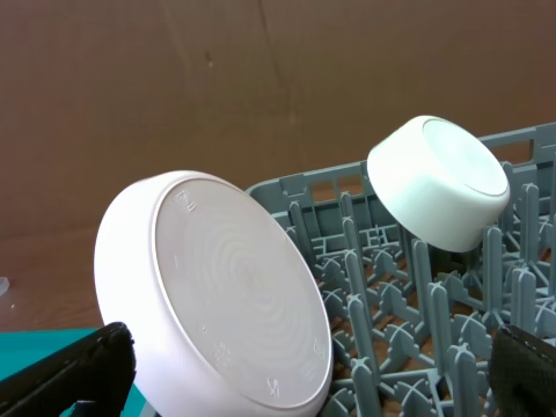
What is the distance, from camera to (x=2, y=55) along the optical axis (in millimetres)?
657

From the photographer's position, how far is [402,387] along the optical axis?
25.1 centimetres

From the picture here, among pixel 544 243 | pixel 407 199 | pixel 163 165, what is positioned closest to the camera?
pixel 407 199

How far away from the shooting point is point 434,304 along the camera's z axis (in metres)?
0.228

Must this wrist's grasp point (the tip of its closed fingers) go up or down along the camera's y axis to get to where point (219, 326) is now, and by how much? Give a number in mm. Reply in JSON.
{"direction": "down", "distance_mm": 24}

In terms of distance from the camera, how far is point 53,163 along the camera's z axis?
2.413ft

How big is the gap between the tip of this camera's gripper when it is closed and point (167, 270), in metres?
0.109

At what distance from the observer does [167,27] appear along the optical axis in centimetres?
57.5

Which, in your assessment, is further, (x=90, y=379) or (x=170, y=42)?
(x=170, y=42)

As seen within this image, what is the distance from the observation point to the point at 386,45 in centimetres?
51.9

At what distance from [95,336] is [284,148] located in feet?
1.815

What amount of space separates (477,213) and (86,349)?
253 mm

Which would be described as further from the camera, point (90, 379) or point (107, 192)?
point (107, 192)

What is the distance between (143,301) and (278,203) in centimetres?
29.0

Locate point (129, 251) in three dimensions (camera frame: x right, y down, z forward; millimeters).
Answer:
(-69, 20, 182)

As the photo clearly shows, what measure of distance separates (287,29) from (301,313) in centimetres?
43.1

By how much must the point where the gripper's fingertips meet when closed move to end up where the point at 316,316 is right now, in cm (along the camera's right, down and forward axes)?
(2.1, 4.5, 18.2)

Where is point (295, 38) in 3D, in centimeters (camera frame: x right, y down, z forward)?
(2.7, -24.6, 54.2)

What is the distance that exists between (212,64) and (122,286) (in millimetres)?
487

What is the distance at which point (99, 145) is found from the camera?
0.696 m

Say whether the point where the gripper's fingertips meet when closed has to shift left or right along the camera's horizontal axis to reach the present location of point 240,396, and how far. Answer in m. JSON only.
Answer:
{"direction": "left", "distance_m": 0.025}

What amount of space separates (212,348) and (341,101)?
0.469 meters

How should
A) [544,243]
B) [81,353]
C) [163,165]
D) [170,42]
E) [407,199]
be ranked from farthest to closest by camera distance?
1. [163,165]
2. [170,42]
3. [544,243]
4. [407,199]
5. [81,353]

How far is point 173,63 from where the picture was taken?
598 mm

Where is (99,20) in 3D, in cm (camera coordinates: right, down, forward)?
(-27.2, -28.8, 59.5)

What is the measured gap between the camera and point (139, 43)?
59.6 centimetres

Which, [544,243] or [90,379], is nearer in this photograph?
[90,379]
